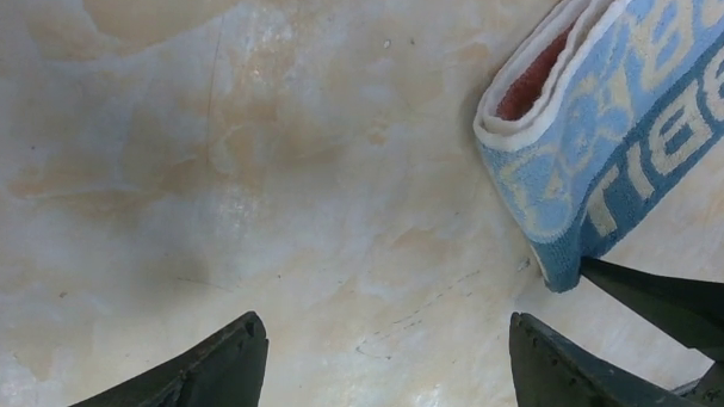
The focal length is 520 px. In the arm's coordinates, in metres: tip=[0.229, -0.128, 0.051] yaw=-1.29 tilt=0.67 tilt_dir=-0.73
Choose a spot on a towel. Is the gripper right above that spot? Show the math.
Towel: pixel (654, 55)
Where the gripper would land: (317, 261)
Gap right in the picture ~ 0.152 m
Gap up in the picture ~ 0.058 m
Picture right, in the arm's axes = (cos(yaw), sin(yaw)) = (cos(-1.29), sin(-1.29)) = (0.277, -0.961)
Picture up, in the arm's axes = (-sin(yaw), cos(yaw)) = (0.961, 0.277)
Move = gap right * picture right + gap up * picture up = 0.152 * (0.277, -0.961) + 0.058 * (0.961, 0.277) = (0.098, -0.130) m
Goal = tip + move = (0.229, -0.128) + (0.098, -0.130) = (0.327, -0.258) m
Distance to move = sqrt(0.098**2 + (-0.130)**2) = 0.163 m
Lined up (within 0.02 m)? 0.163 >= 0.02, so no
